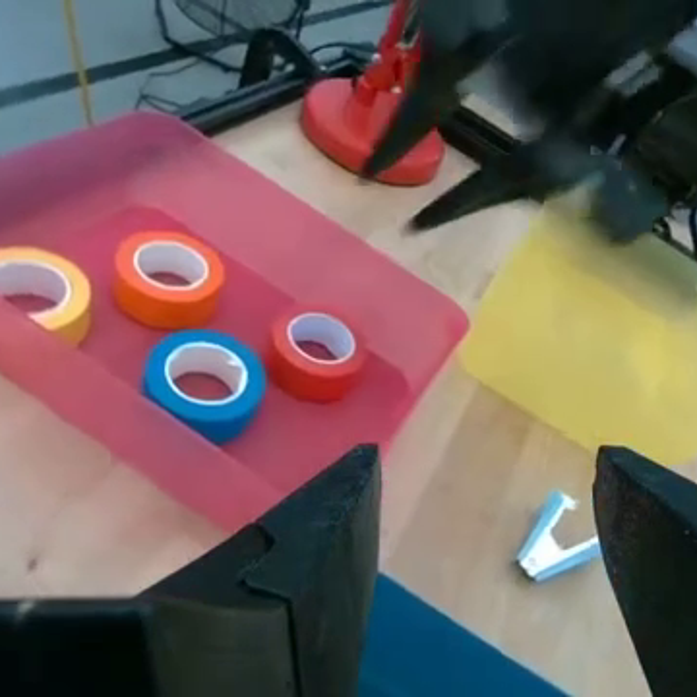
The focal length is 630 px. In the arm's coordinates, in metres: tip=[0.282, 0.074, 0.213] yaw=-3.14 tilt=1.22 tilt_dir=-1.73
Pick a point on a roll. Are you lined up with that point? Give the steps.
Roll: pixel (14, 270)
Going straight down, the gripper lands: below the image
Offset right in the image: about -0.172 m
Offset up in the image: about 0.208 m
Image right, in the arm's axes = (cos(yaw), sin(yaw)) = (cos(-3.14), sin(-3.14)) = (-1.000, -0.002)
Image up, in the arm's axes = (-sin(yaw), cos(yaw)) = (0.002, -1.000)
Move = offset right * image right + offset up * image up = -0.172 * (-1.000, -0.002) + 0.208 * (0.002, -1.000) = (0.172, -0.208) m
New position = tip + move = (0.282, 0.074) + (0.172, -0.208) = (0.454, -0.134) m
Distance to move = sqrt(0.172^2 + (-0.208)^2) = 0.270 m
Lined up (within 0.02 m)? 0.270 >= 0.02, so no
